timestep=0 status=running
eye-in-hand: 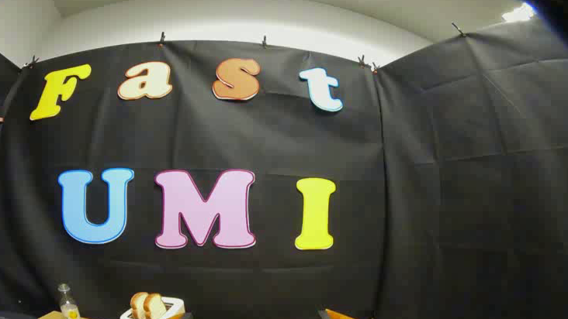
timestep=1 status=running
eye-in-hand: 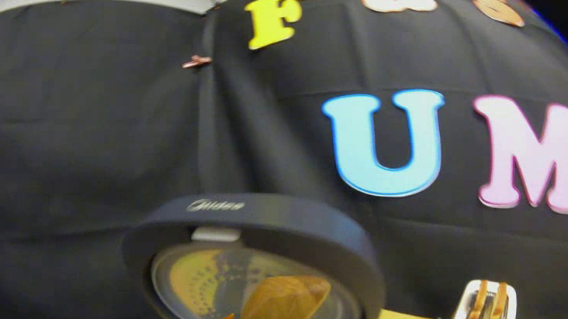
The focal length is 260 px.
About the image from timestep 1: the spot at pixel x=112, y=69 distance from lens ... 77.8 cm.
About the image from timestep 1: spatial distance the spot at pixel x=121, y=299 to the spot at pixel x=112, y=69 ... 109.3 cm.
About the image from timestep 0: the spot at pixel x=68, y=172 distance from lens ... 68.1 cm.
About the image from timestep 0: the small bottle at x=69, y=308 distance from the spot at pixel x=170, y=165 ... 66.6 cm.
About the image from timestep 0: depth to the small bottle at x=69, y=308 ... 38.8 cm.
